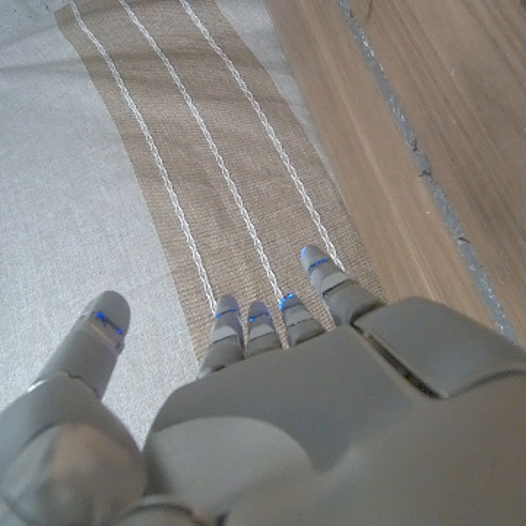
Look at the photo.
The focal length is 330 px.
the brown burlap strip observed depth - 60.7 cm
